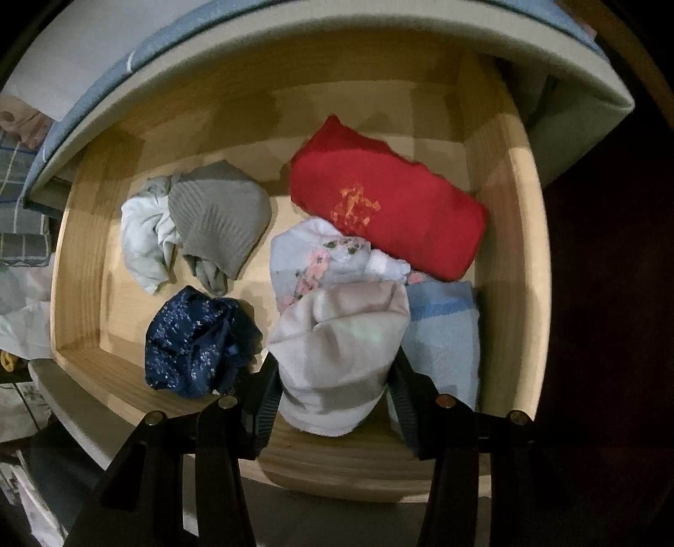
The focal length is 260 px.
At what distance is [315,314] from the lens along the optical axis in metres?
0.100

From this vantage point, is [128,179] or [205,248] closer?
[205,248]

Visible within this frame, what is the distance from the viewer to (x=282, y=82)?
0.192m

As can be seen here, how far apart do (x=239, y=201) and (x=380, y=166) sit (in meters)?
0.099

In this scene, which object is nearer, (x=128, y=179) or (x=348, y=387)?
(x=348, y=387)

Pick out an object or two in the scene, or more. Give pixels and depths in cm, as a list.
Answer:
- open wooden drawer (522,235): 9.6 cm

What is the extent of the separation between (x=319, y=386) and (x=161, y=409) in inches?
5.00

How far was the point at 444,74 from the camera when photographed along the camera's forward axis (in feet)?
0.508

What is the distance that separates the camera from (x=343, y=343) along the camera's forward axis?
9.3 centimetres

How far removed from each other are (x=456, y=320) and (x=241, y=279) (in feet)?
0.503

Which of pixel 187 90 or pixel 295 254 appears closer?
pixel 295 254

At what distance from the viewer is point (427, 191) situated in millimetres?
129

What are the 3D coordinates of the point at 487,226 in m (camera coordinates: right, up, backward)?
(0.098, 0.037, -0.139)

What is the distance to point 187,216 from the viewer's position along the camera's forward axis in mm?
168

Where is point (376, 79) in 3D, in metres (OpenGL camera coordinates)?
(0.043, 0.188, -0.181)

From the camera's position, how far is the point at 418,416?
0.072 metres

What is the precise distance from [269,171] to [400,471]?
0.228 meters

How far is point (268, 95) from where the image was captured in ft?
0.678
